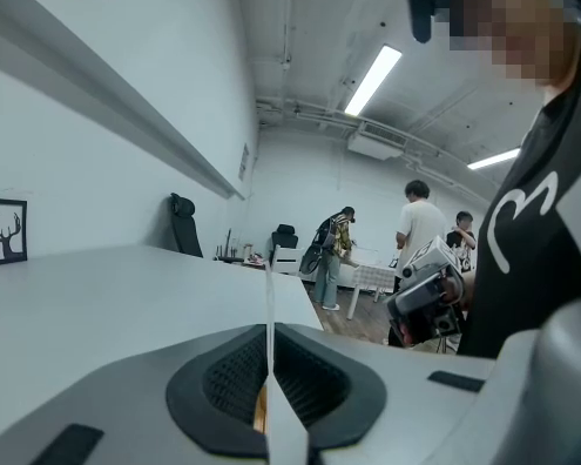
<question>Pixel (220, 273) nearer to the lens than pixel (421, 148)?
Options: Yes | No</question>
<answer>Yes</answer>
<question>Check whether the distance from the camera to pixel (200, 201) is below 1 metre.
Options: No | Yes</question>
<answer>No</answer>
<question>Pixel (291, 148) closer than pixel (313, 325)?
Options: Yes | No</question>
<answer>No</answer>
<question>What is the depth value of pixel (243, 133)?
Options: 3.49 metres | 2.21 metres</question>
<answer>2.21 metres</answer>
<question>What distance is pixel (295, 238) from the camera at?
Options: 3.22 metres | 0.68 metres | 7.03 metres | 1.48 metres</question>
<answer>3.22 metres</answer>
